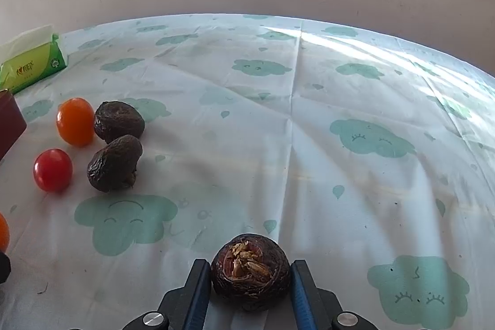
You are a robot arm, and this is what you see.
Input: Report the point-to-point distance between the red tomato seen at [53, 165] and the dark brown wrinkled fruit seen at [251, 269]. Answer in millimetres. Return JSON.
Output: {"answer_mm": 146}
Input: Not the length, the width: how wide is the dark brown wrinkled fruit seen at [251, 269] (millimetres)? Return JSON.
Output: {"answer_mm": 32}
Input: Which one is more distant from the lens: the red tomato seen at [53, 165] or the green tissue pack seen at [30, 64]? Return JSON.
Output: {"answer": "green tissue pack"}
